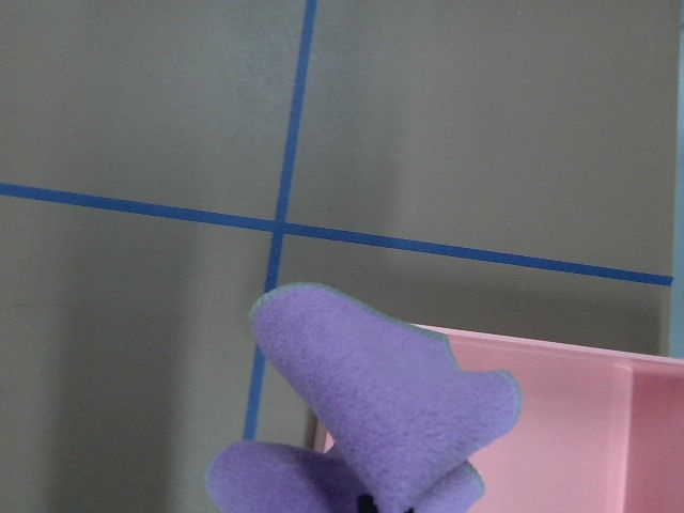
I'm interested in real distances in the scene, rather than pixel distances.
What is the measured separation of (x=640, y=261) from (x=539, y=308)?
123 millimetres

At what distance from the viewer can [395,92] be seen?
0.478m

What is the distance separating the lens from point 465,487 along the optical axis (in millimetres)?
159

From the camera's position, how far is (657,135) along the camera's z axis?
51.9 centimetres

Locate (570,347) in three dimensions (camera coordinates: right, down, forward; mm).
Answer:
(168, 69, 366)

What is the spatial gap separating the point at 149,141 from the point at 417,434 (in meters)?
0.378

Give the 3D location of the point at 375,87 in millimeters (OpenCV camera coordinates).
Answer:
(31, -162, 476)

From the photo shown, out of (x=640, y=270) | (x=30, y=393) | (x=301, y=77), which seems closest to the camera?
(x=30, y=393)

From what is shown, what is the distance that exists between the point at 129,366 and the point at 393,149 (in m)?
0.304

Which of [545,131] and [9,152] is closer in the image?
[9,152]

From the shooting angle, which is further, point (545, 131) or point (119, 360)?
point (545, 131)

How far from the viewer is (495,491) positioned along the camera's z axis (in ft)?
1.472

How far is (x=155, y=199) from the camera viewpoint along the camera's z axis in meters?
0.431

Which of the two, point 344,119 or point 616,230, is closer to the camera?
point 344,119

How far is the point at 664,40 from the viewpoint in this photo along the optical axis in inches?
21.03

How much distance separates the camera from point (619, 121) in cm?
51.4

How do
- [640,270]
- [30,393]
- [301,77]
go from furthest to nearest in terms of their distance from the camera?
[640,270] → [301,77] → [30,393]

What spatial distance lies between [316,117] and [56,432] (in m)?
0.349

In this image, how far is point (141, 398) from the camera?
1.351ft

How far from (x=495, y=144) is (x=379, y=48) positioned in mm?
147

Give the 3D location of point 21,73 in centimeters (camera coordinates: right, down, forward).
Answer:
(-27.7, -15.7, 42.4)

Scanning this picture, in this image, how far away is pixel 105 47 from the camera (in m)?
0.438

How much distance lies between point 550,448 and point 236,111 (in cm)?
42.7
